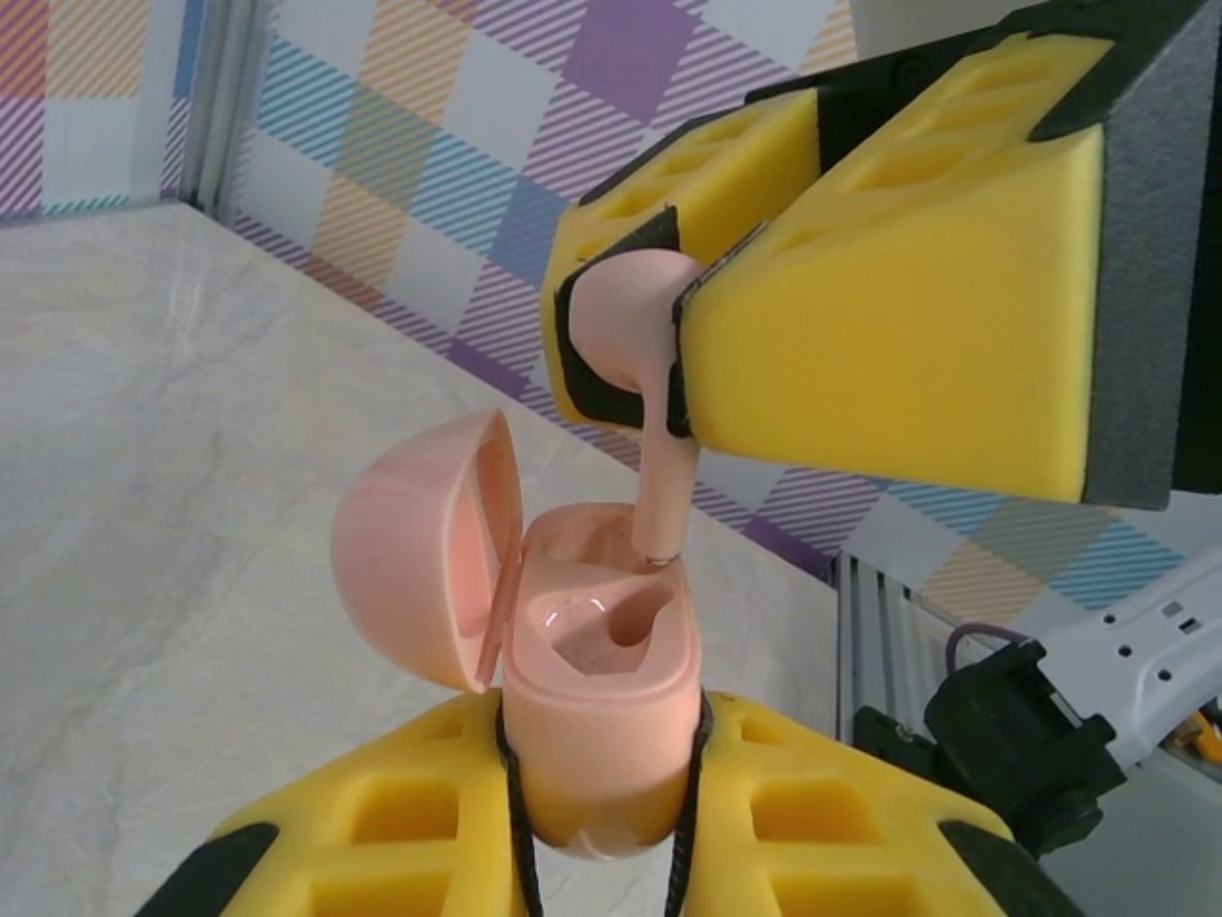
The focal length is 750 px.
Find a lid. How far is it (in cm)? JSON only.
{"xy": [426, 530], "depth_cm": 7.1}
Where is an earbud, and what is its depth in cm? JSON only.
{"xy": [621, 329], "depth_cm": 7.6}
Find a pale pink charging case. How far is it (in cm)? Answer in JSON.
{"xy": [443, 583], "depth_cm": 7.0}
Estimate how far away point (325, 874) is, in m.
0.055
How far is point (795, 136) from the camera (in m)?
0.108
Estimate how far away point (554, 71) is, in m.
0.636
